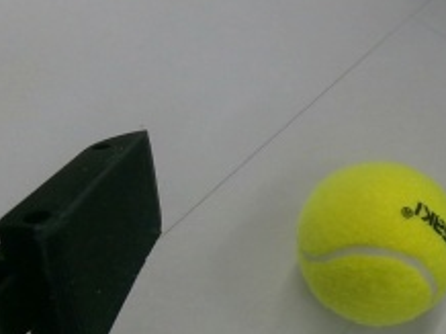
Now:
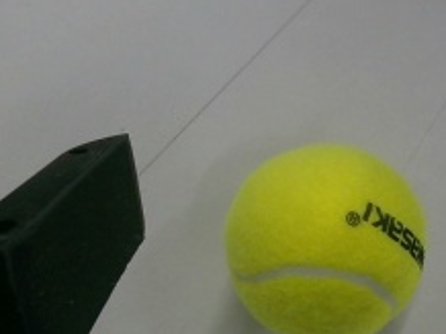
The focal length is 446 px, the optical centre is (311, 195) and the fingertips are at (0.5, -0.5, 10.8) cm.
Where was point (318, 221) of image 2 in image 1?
[380, 212]
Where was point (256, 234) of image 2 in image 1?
[329, 221]
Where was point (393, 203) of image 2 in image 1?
[438, 206]
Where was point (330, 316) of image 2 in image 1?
[384, 290]
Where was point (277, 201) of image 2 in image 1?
[347, 197]
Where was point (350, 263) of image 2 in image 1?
[403, 246]
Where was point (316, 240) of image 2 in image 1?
[377, 226]
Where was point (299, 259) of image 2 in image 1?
[363, 240]
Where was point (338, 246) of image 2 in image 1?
[394, 232]
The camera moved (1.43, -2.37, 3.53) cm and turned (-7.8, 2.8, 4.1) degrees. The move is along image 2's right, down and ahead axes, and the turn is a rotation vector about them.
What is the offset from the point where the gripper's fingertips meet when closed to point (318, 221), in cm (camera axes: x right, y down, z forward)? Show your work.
Match in image 1: (380, 212)
Lens distortion: small
With the camera's turn undone = (380, 212) rotated by (7.8, -2.8, -4.1) degrees = (357, 147)
Parallax in y = 147 - 221 = -74 px
Pixels from centre = 147 - 195 = -48 px
Depth = (focal length * move down - pixels from centre * move ahead) / parallax = (446 * (-2.37) - (-48) * 3.53) / (-74) = (-1057.02 - (-169.44)) / (-74) = -887.58 / (-74) = 12.0 cm
Right of the camera = (x - centre x) * depth / focal length = (318 - 311) * 12.0 / 446 = 0.2 cm
Down from the camera = (y - centre y) * depth / focal length = (221 - 195) * 12.0 / 446 = 0.7 cm
From the fingertips = (right, down, depth) - fingertips = (0.2, 0.7, 12.0) - (0.5, -0.5, 10.8) = (-0.3, 1.2, 1.2) cm
Between the fingers? maybe
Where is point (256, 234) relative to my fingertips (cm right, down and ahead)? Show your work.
Match in image 1: (329, 221)
Lens distortion: small
With the camera's turn undone = (329, 221) rotated by (7.8, -2.8, -4.1) degrees = (307, 160)
Parallax in y = 160 - 234 = -74 px
Pixels from centre = 160 - 195 = -35 px
Depth = (focal length * move down - pixels from centre * move ahead) / parallax = (446 * (-2.37) - (-35) * 3.53) / (-74) = (-1057.02 - (-123.55)) / (-74) = -933.47 / (-74) = 12.6 cm
Right of the camera = (x - centre x) * depth / focal length = (256 - 311) * 12.6 / 446 = -1.6 cm
Down from the camera = (y - centre y) * depth / focal length = (234 - 195) * 12.6 / 446 = 1.1 cm
From the fingertips = (right, down, depth) - fingertips = (-1.6, 1.1, 12.6) - (0.5, -0.5, 10.8) = (-2.1, 1.6, 1.8) cm
Between the fingers? no
